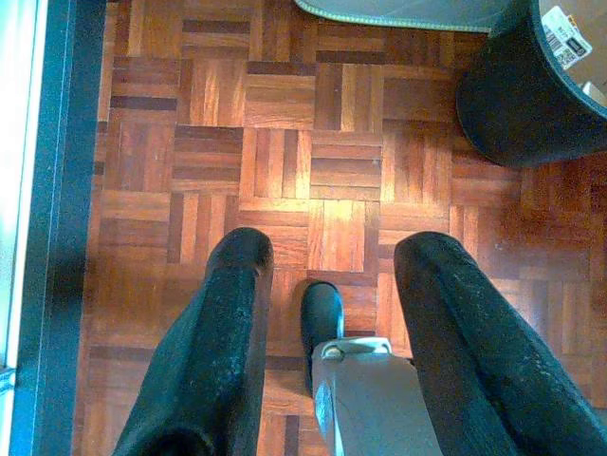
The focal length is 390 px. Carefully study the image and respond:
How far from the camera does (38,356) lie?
22.45 inches

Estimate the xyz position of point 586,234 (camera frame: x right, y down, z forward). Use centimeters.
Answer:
(49.1, 0.8, 66.7)

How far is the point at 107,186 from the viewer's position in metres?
0.69

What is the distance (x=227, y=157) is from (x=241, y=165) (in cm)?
2.9

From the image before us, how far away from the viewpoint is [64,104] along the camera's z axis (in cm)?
60.5

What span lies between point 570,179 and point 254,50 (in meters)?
0.61

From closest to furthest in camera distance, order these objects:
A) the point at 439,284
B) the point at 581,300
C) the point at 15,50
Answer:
the point at 439,284
the point at 15,50
the point at 581,300

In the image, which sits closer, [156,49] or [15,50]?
[15,50]

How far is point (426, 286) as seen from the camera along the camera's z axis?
0.273 feet

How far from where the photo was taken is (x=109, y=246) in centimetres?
68.0

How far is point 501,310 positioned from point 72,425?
80.0 centimetres

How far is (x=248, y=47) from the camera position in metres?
0.70

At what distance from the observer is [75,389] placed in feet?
2.15

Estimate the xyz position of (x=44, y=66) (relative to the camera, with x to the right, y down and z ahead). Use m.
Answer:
(-0.406, -0.252, 0.585)

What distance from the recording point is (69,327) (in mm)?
638

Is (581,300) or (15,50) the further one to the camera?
(581,300)

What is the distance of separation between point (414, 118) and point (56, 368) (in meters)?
0.73
